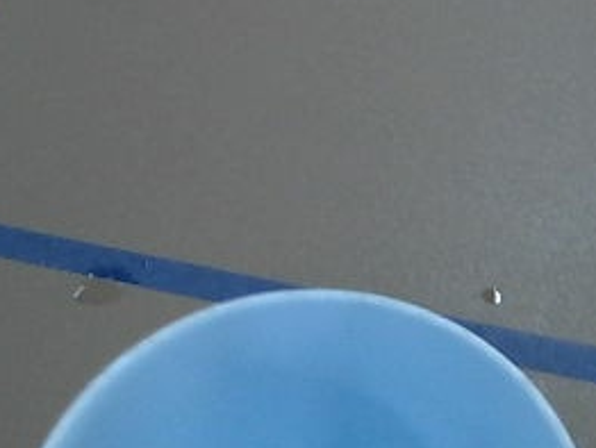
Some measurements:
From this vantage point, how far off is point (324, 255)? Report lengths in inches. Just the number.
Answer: 10.6
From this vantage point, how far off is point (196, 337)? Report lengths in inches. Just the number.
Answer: 6.3
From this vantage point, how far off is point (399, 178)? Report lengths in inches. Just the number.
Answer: 11.2
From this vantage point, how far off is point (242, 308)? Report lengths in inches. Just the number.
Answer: 6.2
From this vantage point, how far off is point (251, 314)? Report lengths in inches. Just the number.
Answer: 6.3
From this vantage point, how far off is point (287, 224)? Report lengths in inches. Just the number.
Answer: 10.9
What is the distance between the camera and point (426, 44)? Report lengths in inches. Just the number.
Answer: 12.5
